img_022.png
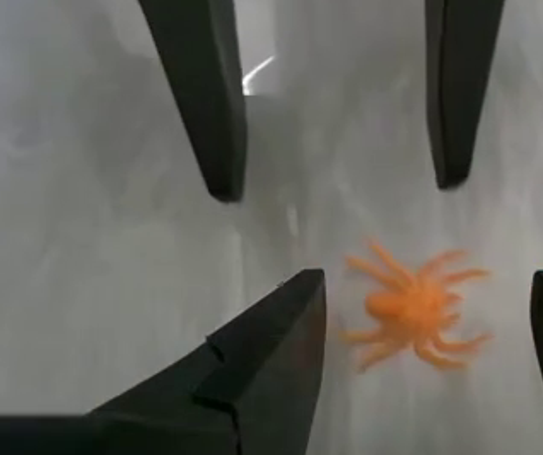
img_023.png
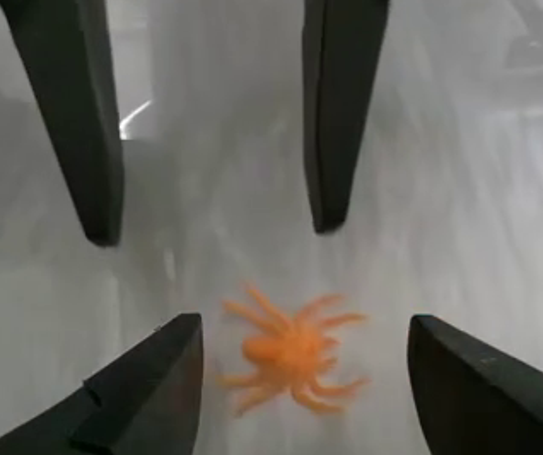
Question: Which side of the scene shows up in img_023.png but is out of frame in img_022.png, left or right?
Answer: Right.

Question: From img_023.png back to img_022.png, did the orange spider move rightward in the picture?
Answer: Yes.

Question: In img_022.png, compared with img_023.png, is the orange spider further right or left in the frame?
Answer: Right.

